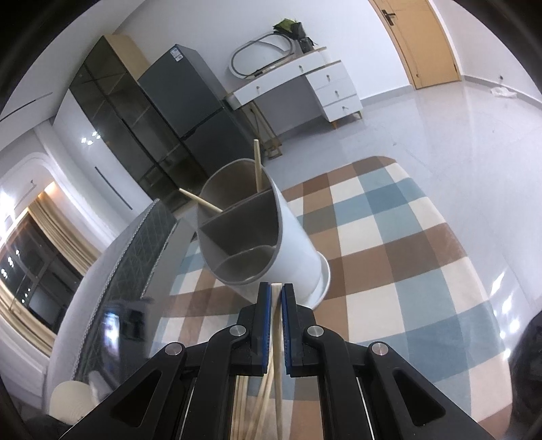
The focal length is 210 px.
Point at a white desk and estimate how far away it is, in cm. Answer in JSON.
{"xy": [330, 77], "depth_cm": 127.1}
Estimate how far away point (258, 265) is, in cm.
20.8
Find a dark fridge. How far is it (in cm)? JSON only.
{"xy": [193, 102], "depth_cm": 133.8}
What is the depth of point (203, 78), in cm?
124.0
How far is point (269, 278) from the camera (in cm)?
19.4
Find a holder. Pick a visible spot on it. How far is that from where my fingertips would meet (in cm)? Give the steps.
Where the fingertips would meet: pixel (278, 292), depth ≈ 12.9 cm
Holder: pixel (291, 244), depth ≈ 19.8 cm
Ahead = object depth - fingertip depth = 19.8 - 12.9 = 6.9 cm
Right of the fingertips ≈ 1.3 cm
Down from the fingertips ≈ -2.8 cm
Total distance = sqrt(ahead^2 + right^2 + down^2) = sqrt(6.9^2 + 1.3^2 + (-2.8)^2) = 7.6 cm
